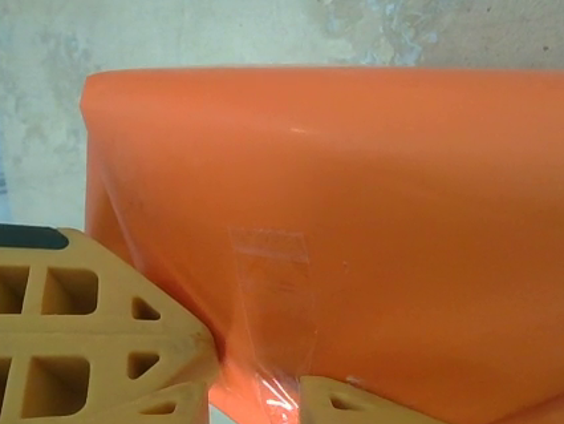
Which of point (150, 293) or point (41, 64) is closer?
point (150, 293)

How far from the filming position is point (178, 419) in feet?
0.245

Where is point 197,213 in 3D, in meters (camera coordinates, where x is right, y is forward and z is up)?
(-0.016, 0.098, 0.000)

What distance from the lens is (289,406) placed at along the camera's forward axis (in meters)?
0.095

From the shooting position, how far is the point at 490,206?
2.49 inches

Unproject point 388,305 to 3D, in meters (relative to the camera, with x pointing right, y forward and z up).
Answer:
(0.015, 0.075, -0.013)

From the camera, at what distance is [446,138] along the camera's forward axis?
0.066 metres

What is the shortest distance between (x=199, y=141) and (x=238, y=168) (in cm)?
1.1

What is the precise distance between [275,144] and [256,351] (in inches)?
1.55

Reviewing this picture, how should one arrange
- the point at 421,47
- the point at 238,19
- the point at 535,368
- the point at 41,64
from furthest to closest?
the point at 41,64 → the point at 238,19 → the point at 421,47 → the point at 535,368

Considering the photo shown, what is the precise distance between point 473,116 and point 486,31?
164 mm

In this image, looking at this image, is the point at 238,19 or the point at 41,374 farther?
the point at 238,19

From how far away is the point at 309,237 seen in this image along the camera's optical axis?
82mm

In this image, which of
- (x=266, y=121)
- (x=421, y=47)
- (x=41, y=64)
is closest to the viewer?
(x=266, y=121)

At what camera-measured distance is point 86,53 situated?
42.4 cm

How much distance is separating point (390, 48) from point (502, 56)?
50 mm

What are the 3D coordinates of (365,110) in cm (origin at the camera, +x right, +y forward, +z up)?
(1.2, 7.4, 1.4)

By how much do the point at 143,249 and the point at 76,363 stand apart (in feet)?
0.102

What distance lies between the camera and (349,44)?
0.824 feet

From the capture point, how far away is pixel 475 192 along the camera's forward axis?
2.52 inches

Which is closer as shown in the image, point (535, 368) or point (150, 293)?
point (535, 368)

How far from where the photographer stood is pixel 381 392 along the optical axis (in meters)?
0.081

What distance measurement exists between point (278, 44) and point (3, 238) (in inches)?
8.27
